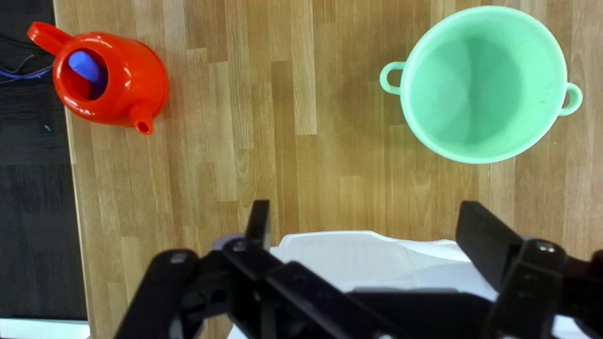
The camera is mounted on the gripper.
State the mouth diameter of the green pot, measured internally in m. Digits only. 0.148
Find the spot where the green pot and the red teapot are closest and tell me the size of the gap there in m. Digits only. 0.245
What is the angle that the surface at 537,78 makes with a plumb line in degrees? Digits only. 19
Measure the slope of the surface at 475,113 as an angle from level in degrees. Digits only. 2
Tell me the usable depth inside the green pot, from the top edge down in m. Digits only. 0.056
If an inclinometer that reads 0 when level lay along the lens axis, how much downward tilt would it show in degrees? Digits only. 80
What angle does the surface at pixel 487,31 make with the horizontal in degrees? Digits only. 76
